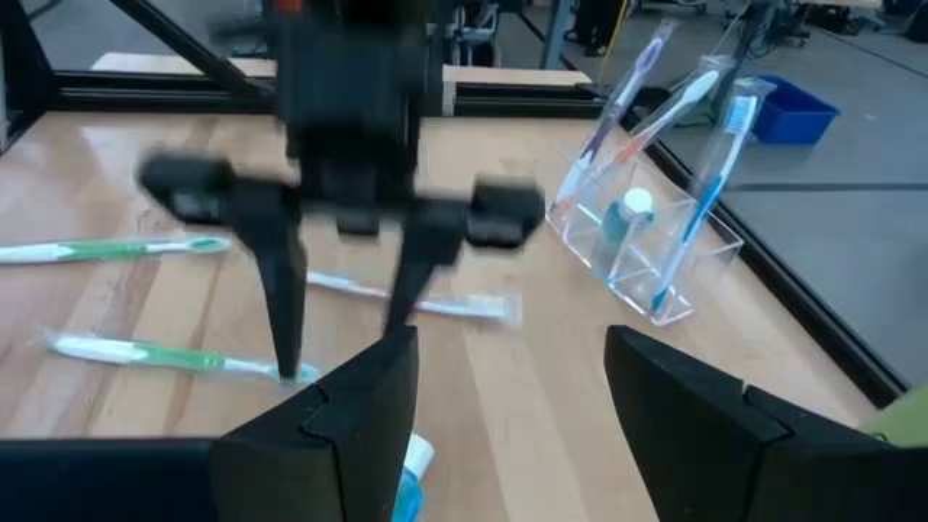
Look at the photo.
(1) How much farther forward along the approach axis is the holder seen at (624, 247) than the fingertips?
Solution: about 0.306 m
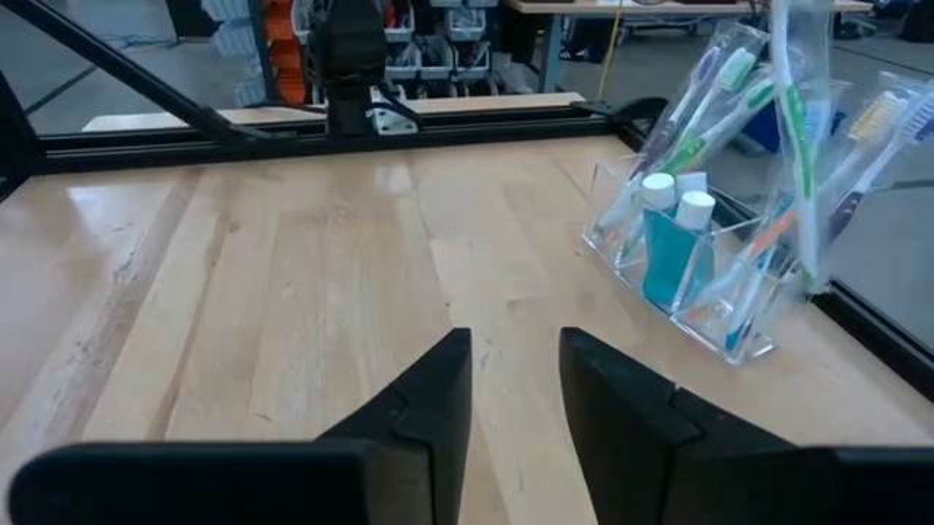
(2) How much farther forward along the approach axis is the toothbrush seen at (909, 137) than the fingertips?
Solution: about 0.178 m
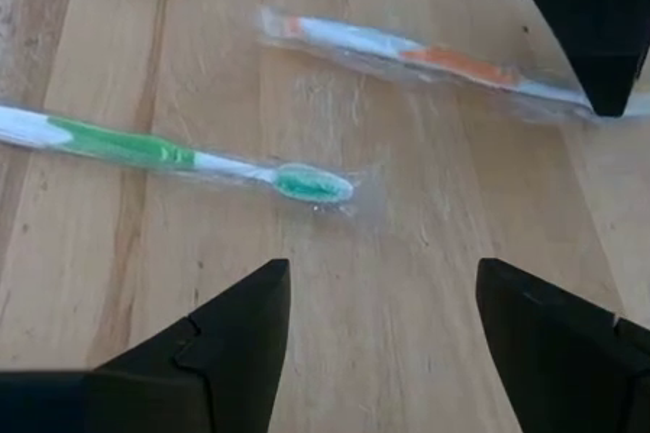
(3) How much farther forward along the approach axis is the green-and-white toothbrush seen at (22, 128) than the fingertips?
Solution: about 0.091 m
